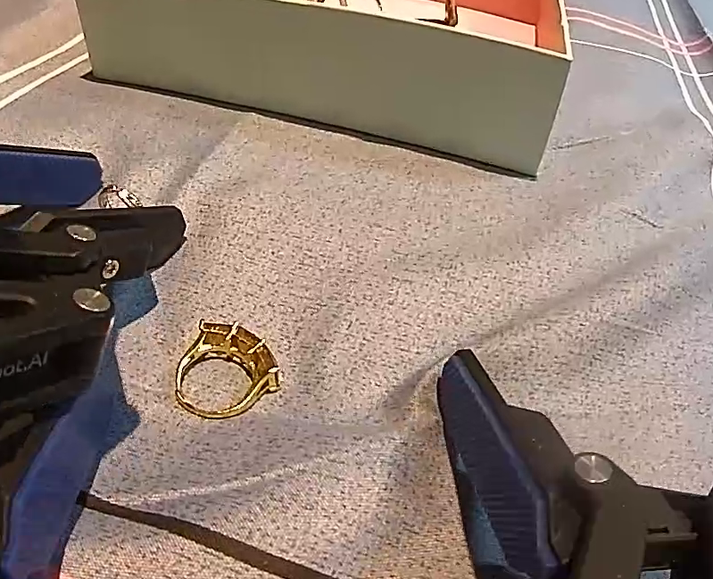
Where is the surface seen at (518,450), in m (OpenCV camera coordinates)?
(0.028, 0.027, 0.087)

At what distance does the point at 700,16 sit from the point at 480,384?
1.173 ft

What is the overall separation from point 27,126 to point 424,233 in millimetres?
158

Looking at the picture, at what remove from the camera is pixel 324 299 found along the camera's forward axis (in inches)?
5.76

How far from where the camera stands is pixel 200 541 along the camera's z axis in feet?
0.322

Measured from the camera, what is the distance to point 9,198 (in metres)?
0.135

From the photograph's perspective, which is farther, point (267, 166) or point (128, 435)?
point (267, 166)

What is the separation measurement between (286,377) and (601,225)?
0.112 m

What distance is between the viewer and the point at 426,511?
10.8 centimetres

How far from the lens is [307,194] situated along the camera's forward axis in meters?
0.171

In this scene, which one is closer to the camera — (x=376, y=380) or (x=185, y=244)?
(x=376, y=380)

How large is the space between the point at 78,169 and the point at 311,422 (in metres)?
0.107

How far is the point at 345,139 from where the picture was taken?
195mm

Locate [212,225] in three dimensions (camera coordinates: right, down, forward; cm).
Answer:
(-4.3, -1.9, 16.0)

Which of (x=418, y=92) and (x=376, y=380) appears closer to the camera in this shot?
(x=376, y=380)

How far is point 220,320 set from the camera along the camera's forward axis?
0.459 feet

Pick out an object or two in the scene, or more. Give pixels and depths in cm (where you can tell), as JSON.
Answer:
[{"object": "box", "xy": [327, 64], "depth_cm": 18.1}, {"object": "silver ring", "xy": [122, 197]}, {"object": "gold ring", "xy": [226, 368]}]

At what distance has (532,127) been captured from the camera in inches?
6.97
